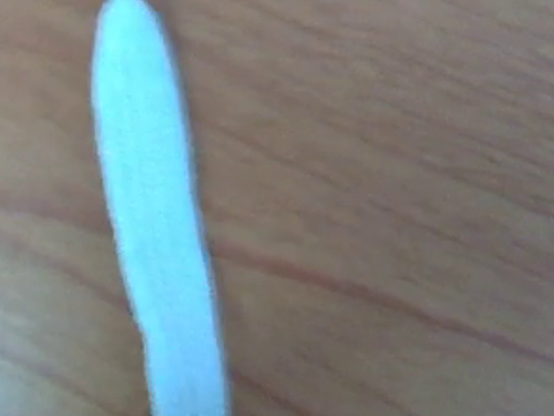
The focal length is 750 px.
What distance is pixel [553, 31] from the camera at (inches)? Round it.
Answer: Around 4in.
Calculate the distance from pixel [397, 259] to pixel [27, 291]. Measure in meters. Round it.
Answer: Just about 0.05m.
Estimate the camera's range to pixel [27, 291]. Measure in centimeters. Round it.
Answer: Its depth is about 9cm.
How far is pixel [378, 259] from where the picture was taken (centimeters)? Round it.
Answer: Maybe 10cm.
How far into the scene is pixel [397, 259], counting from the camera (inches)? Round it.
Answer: That's 4in.
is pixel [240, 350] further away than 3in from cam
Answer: yes
